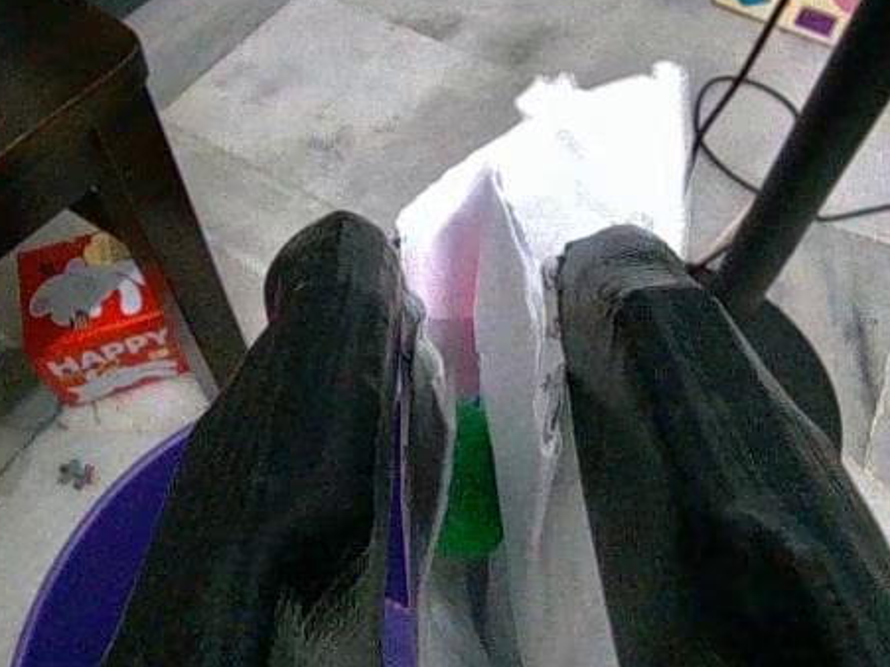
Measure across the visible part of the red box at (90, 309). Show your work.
Actual size ≈ 14.1 cm
Edges: (70, 242), (115, 389)
Apparent size = √((115 − 70)² + (389 − 242)²) = 154 px
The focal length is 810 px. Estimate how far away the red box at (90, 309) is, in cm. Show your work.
Depth = focal length × actual size ÷ apparent size = 810 × 14.1 ÷ 154 = 74.2 cm
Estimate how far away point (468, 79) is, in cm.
97.3
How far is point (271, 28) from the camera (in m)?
1.029
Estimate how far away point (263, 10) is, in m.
1.049
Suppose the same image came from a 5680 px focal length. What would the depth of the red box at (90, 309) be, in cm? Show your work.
Depth = focal length × actual size ÷ apparent size = 5680 × 14.1 ÷ 154 = 520.1 cm
